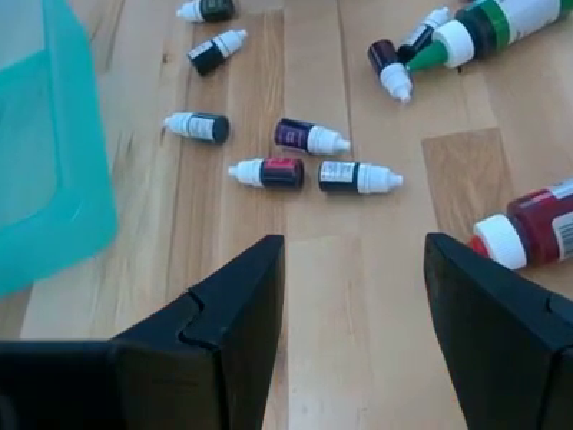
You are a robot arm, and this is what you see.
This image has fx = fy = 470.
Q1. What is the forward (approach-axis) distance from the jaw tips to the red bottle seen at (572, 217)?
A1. 9.8 cm

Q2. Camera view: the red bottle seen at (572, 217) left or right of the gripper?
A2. right

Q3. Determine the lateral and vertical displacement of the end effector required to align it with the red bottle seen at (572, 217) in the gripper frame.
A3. right 10.9 cm; down 3.5 cm

